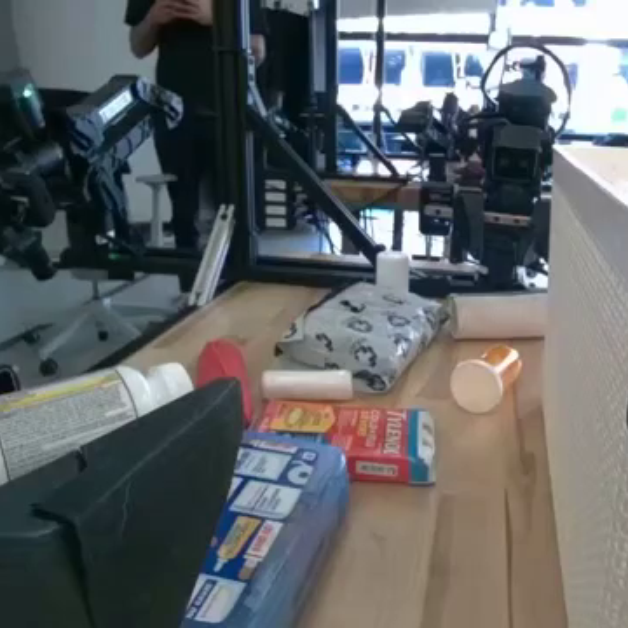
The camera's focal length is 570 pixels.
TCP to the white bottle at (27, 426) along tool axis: 21.8 centimeters
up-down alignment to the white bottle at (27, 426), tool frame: Down: 14.0 centimeters
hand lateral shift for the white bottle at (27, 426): Left: 25.1 centimeters
